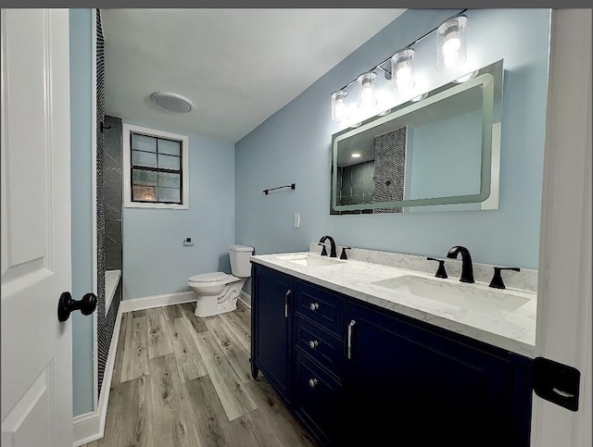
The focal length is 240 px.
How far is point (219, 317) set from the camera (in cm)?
280

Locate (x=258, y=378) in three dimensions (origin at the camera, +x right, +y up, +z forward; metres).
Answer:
(-0.28, -1.12, 1.75)

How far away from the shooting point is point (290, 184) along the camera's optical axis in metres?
2.43

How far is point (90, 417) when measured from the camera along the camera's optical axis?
49.3 inches

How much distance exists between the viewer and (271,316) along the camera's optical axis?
1.54m

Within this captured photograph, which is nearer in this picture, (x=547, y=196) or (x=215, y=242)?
(x=547, y=196)

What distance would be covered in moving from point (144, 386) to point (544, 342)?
6.95ft

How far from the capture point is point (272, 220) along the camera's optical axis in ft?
8.98

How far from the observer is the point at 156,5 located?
1.16 feet

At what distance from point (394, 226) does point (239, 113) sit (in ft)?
7.03

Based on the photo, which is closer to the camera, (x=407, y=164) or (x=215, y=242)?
(x=407, y=164)

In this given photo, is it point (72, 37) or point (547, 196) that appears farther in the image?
point (72, 37)

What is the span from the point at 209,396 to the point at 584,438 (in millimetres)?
1759

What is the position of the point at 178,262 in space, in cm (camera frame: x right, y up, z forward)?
(-160, -53, 328)

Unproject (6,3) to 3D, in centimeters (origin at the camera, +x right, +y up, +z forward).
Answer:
(-38, 29, 31)

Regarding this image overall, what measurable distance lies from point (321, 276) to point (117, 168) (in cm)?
300

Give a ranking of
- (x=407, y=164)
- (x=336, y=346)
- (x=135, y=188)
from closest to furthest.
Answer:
(x=336, y=346) → (x=407, y=164) → (x=135, y=188)

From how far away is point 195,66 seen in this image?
1898mm

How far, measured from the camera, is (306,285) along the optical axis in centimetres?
123

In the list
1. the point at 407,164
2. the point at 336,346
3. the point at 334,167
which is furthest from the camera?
the point at 334,167

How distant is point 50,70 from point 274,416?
1748 millimetres

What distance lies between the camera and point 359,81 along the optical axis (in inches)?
62.0

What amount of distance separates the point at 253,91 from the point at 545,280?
2.44 meters
